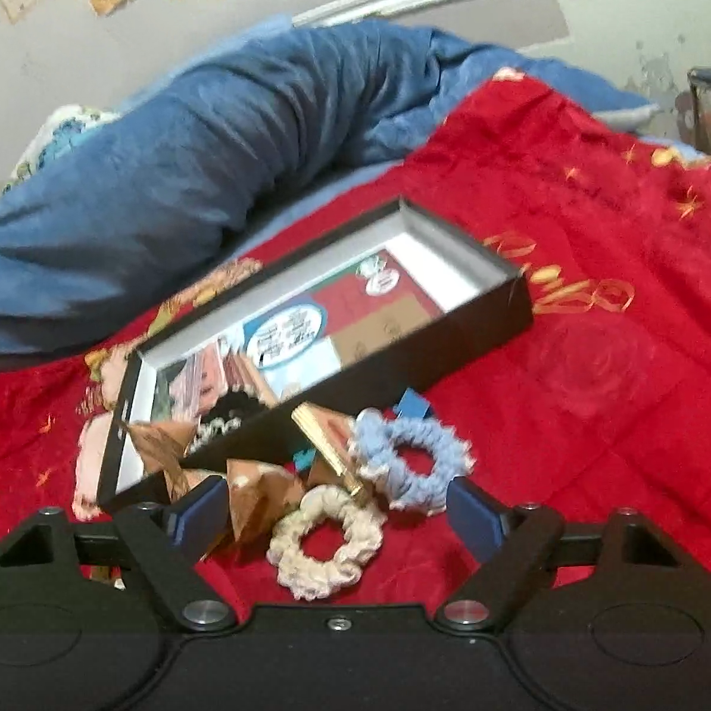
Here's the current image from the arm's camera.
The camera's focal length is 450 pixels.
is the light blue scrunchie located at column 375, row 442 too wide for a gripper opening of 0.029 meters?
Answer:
Yes
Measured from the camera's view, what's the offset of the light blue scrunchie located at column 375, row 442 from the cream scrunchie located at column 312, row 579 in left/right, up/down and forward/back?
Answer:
Right 0.030 meters; up 0.068 meters; forward 0.007 meters
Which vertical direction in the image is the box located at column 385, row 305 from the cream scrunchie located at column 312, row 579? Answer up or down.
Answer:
Up
